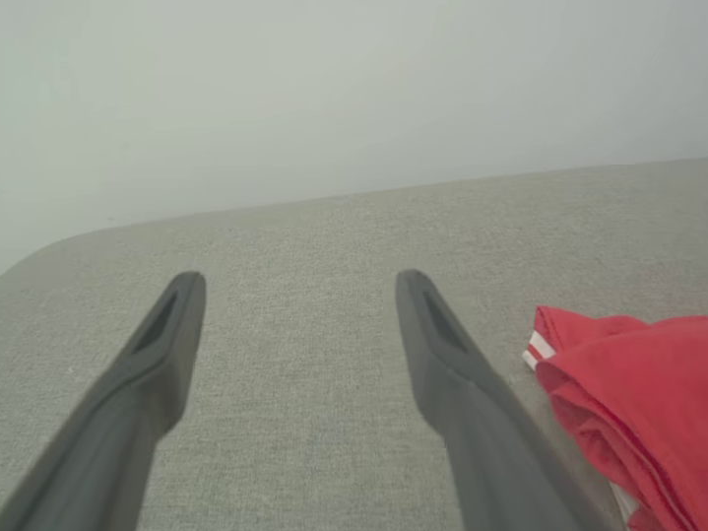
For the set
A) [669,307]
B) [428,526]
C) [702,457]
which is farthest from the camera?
[669,307]

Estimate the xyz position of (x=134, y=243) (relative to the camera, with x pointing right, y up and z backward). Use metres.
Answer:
(-0.219, 0.022, -0.471)

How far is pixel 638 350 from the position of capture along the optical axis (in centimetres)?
21.5

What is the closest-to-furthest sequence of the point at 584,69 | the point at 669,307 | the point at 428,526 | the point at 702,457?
1. the point at 702,457
2. the point at 428,526
3. the point at 669,307
4. the point at 584,69

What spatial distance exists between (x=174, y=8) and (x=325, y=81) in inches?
8.18

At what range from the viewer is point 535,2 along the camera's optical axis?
1.891 feet

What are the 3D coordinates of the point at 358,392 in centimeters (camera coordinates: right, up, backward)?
(0.3, -6.8, -26.3)

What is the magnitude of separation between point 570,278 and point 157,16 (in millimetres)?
566

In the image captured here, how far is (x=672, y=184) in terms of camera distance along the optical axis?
414 mm

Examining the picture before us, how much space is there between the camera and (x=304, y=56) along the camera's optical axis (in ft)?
1.987

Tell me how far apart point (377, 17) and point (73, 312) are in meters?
0.475

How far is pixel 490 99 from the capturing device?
635 mm

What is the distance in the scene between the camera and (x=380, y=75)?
61.7 cm

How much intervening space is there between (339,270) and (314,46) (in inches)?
14.53

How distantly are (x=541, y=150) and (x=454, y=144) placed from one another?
118mm

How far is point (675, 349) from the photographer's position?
212 mm

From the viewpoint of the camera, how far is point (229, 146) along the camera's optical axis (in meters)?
0.664

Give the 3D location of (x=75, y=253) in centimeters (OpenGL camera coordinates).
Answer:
(-28.6, 1.2, -47.7)

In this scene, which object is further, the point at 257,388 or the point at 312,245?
the point at 312,245

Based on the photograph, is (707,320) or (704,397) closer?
(704,397)

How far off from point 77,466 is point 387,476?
0.593 feet

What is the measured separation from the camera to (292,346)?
11.71 inches

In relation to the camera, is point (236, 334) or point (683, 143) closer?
point (236, 334)
